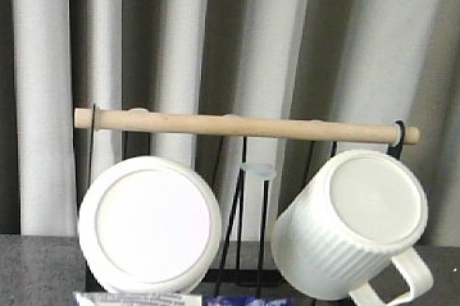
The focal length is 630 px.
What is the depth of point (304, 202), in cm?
41.7
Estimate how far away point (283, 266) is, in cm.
45.6
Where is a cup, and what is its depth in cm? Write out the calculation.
Location: (358, 218)
Edge pixels: (305, 188), (424, 291)
Apparent span = √((424 − 305)² + (291 − 188)²) = 157 px
Real span ≈ 9.8 cm
Depth = focal length × real span ÷ apparent span = 630 × 9.8 ÷ 157 = 39.3 cm
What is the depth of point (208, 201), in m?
0.37
